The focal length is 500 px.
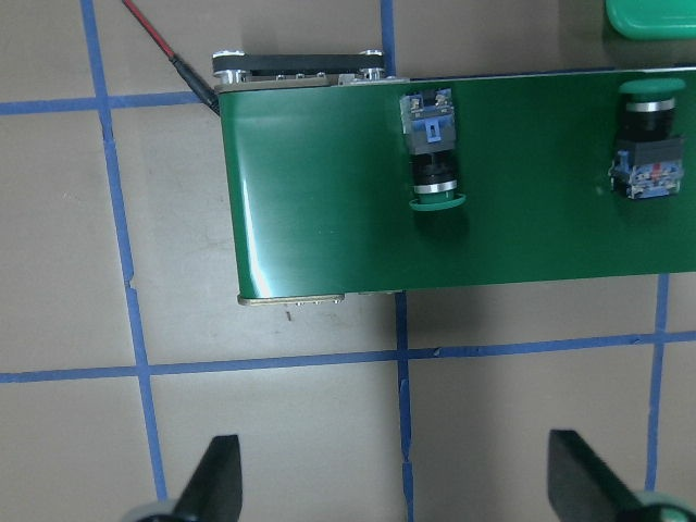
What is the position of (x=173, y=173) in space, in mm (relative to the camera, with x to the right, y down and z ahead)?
(-151, -76, 428)

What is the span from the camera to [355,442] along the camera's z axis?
48.5 cm

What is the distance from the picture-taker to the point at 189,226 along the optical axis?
0.438 m

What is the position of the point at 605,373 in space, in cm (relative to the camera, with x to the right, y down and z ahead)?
(23.9, 10.4, 47.5)

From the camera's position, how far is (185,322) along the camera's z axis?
1.498 feet

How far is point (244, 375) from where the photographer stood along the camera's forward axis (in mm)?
469

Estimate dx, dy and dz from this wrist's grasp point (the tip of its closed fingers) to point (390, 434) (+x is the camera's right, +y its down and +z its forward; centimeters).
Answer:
(2.6, 10.7, 32.4)

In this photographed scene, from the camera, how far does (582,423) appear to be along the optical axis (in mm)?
485

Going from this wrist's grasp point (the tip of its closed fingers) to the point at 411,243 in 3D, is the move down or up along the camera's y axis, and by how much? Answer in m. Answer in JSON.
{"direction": "up", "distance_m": 0.072}

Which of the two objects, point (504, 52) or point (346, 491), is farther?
point (346, 491)

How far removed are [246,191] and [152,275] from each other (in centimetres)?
14.6

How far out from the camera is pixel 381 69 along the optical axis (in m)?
0.377

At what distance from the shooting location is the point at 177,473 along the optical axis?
1.604 feet

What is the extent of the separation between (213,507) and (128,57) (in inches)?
15.56

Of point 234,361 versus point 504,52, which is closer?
point 504,52

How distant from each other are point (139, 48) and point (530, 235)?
0.341 meters

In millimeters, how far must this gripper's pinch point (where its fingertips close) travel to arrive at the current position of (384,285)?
220

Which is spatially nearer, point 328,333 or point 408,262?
point 408,262

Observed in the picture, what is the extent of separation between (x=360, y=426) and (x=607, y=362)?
240 mm

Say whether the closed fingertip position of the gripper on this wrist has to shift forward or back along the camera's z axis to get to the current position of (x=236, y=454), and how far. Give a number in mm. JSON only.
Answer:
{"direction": "back", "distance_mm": 21}

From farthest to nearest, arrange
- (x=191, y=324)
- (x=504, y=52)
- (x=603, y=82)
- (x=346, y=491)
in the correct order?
(x=346, y=491)
(x=191, y=324)
(x=504, y=52)
(x=603, y=82)

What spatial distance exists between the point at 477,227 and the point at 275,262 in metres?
0.151

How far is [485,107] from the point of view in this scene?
1.158 feet

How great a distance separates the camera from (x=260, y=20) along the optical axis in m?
0.404

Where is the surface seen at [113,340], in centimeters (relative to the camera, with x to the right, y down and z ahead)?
(-21.6, 7.1, 45.9)

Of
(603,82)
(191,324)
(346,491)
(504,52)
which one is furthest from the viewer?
(346,491)

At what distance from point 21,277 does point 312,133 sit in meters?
0.299
